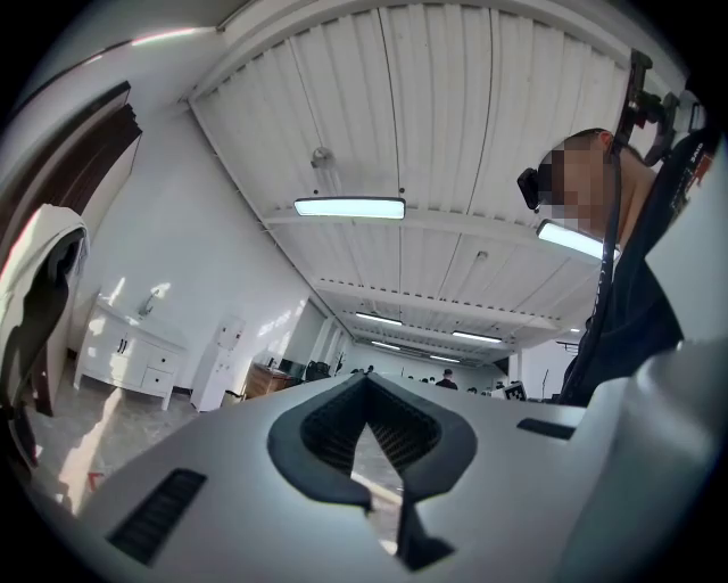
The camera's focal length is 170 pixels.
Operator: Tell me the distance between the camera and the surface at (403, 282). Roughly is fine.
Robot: approx. 11 ft
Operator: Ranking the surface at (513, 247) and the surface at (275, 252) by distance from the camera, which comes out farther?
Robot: the surface at (275, 252)
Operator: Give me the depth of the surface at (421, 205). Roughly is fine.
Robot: approx. 6 ft
